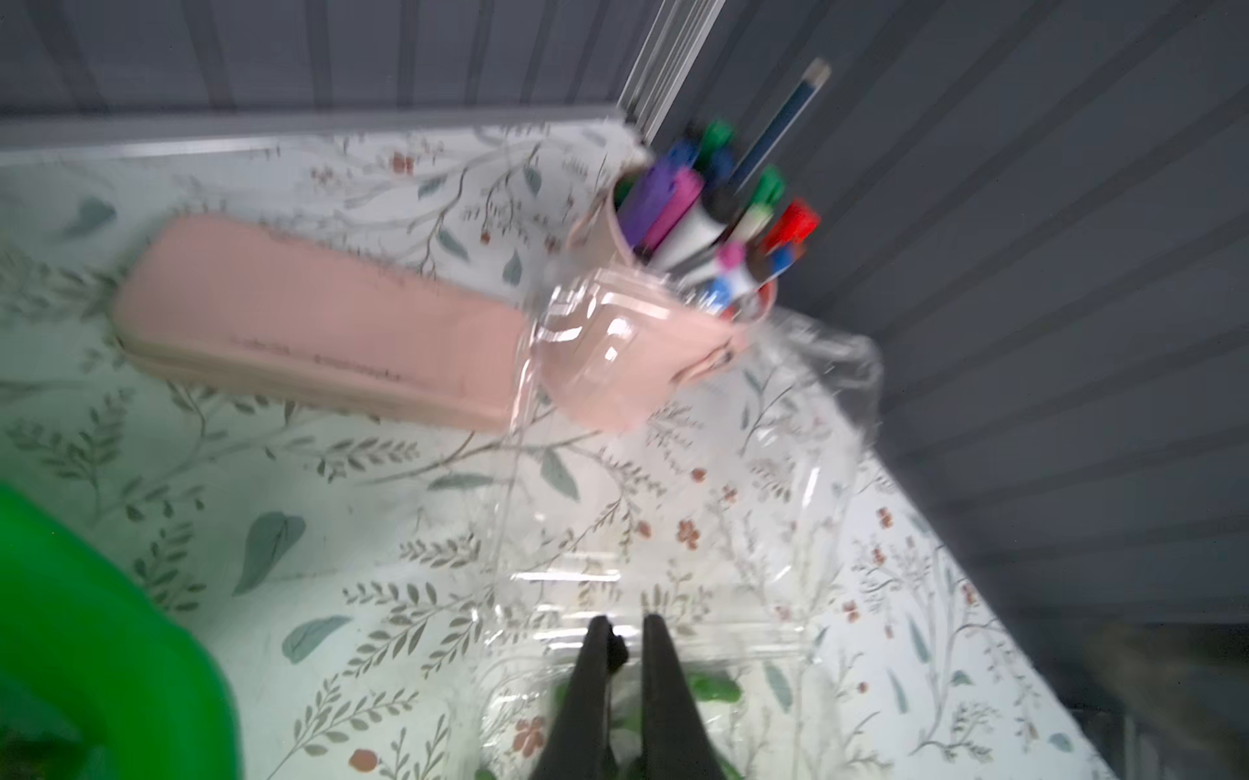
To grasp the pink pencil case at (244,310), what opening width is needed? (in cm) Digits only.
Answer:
7.1
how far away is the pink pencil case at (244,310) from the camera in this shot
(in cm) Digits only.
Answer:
18.5
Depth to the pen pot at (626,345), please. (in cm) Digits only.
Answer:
20.9
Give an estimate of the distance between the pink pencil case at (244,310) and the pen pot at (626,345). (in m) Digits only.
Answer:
0.164
